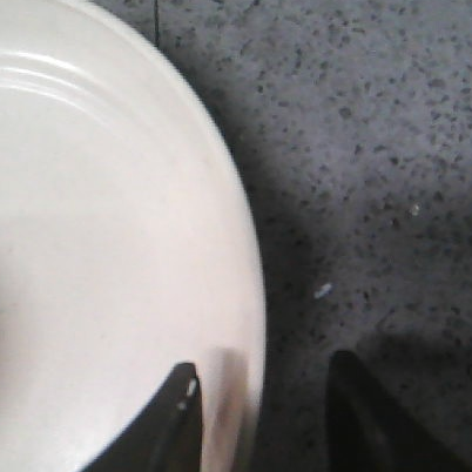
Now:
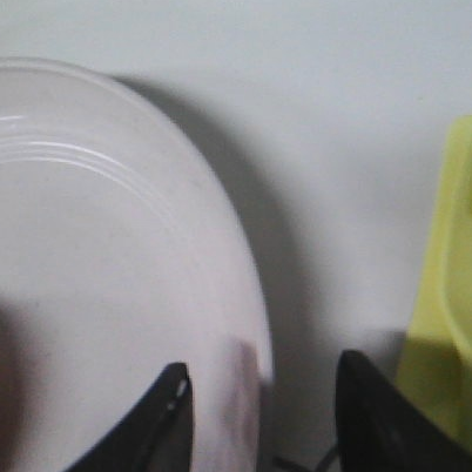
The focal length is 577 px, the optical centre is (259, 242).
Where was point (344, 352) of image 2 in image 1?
on the gripper
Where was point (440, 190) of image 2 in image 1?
out of view
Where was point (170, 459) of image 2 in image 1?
on the gripper
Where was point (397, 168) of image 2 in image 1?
out of view
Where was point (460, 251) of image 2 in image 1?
out of view
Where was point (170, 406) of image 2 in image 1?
on the gripper
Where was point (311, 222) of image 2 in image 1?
out of view
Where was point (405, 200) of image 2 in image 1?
out of view
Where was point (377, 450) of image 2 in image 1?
on the gripper
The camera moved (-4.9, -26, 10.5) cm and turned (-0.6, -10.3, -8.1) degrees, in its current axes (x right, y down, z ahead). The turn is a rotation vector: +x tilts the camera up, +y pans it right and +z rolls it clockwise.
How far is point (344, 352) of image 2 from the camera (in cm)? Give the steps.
Match in image 1: it moves with the camera, so can't triangulate
Depth ≈ 11.5 cm
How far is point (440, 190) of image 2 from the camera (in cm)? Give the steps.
Match in image 1: out of view, so can't triangulate
Depth ≈ 13.7 cm
